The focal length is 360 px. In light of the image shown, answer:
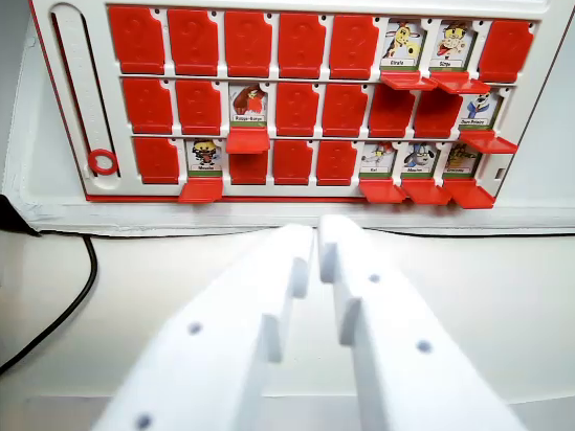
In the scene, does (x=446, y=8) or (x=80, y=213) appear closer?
(x=446, y=8)

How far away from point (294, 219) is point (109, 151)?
0.469ft

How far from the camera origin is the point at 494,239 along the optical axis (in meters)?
0.312

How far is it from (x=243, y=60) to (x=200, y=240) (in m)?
0.144

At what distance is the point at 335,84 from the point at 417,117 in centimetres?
6.3

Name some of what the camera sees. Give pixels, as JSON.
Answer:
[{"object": "black cable", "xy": [58, 321]}, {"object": "red ring", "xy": [101, 161]}]

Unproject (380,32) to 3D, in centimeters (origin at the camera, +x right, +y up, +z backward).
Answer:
(5.6, 11.0, -21.4)

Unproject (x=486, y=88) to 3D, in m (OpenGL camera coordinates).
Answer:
(0.120, 0.077, -0.218)

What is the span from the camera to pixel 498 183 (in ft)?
0.933

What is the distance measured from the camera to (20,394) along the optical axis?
0.256 m

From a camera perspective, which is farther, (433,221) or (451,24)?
(433,221)

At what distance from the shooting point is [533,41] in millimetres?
222

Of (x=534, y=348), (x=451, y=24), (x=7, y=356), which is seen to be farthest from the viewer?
(x=534, y=348)

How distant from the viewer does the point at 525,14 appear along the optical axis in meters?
0.212

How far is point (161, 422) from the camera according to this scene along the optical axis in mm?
48

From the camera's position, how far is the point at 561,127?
319 mm

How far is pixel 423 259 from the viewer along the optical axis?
0.991ft

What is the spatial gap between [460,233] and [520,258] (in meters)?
0.056
